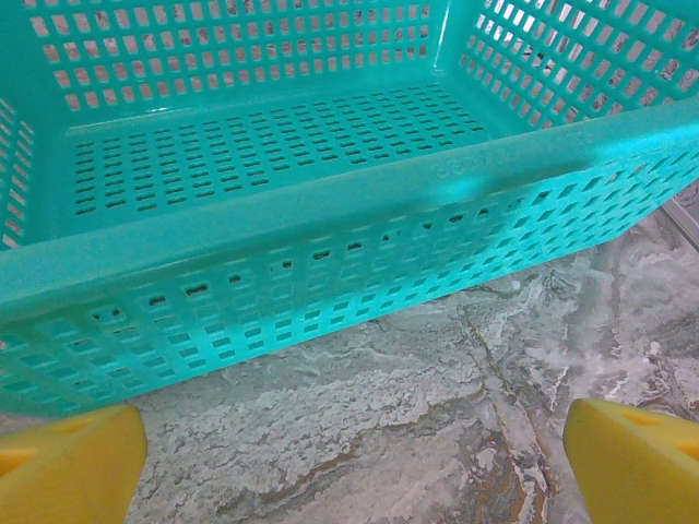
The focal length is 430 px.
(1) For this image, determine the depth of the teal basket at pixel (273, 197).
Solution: It's about 81 millimeters away.
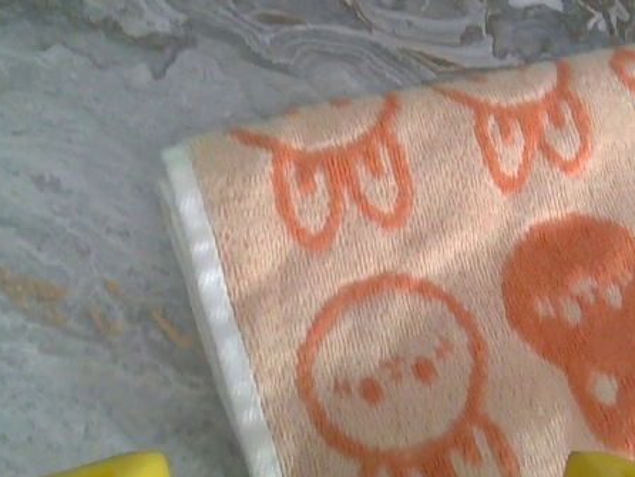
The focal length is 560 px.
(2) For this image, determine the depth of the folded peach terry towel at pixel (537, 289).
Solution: It's about 147 millimeters away.
